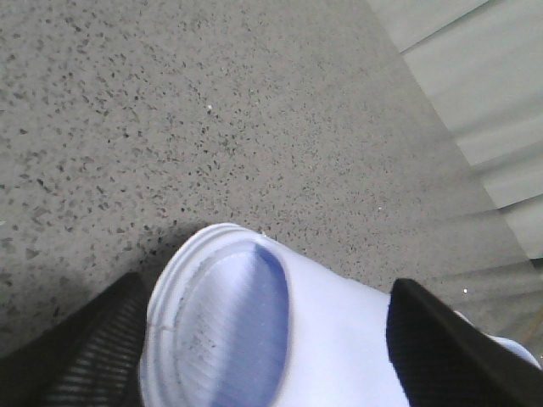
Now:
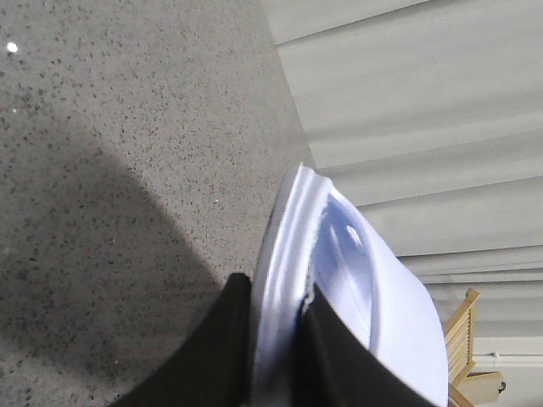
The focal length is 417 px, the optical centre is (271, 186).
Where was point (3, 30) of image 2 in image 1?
[202, 96]
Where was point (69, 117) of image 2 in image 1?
[254, 153]
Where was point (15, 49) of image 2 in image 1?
[211, 109]
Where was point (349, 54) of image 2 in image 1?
[482, 38]
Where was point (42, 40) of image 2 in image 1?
[226, 97]
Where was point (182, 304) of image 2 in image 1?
hidden
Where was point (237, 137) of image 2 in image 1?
[384, 147]
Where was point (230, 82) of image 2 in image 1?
[366, 97]
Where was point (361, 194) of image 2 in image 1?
[530, 183]
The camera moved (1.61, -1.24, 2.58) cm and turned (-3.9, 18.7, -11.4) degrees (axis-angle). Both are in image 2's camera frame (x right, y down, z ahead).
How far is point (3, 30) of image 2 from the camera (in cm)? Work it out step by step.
Match in image 1: (202, 96)
Lens distortion: small
Without the rotation = (202, 96) rotated by (3.9, -18.7, 11.4) degrees = (72, 26)
Parallax in x = 72 - 3 = 69 px
Pixels from centre = 72 - 271 = -199 px
Depth = (focal length * move right - pixels from centre * move ahead) / parallax = (417 * 1.61 - (-199) * 2.58) / 69 = (671.37 - (-513.42)) / 69 = 1184.79 / 69 = 17.2 cm
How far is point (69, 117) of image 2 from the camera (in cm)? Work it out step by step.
Match in image 1: (254, 153)
Lens distortion: small
Without the rotation = (254, 153) rotated by (3.9, -18.7, 11.4) degrees = (121, 104)
Parallax in x = 121 - 69 = 52 px
Pixels from centre = 121 - 271 = -150 px
Depth = (focal length * move right - pixels from centre * move ahead) / parallax = (417 * 1.61 - (-150) * 2.58) / 52 = (671.37 - (-387)) / 52 = 1058.37 / 52 = 20.4 cm
